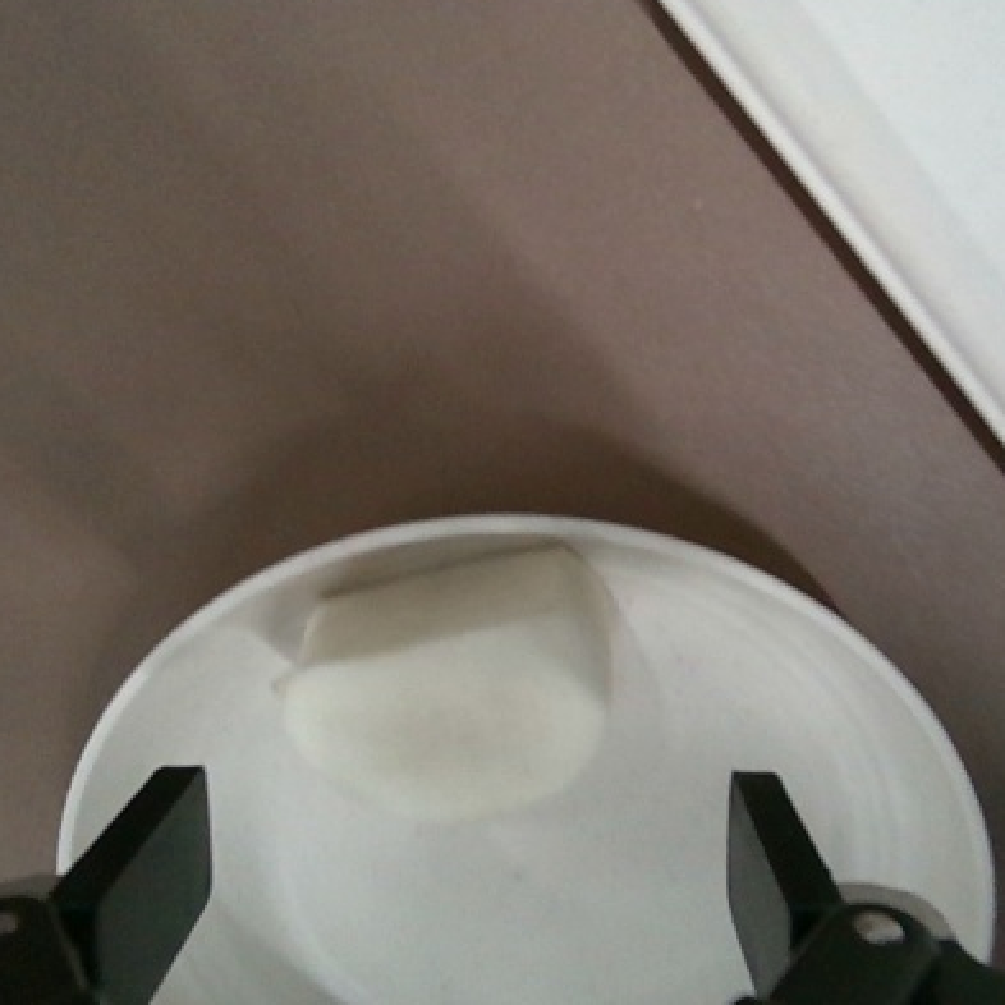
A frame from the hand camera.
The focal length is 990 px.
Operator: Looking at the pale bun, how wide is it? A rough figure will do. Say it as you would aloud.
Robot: seven centimetres
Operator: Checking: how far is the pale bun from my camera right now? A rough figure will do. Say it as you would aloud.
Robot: twenty centimetres
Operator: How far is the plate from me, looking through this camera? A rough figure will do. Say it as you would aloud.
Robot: twenty-four centimetres
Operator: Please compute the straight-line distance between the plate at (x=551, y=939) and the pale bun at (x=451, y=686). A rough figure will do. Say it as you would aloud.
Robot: eight centimetres
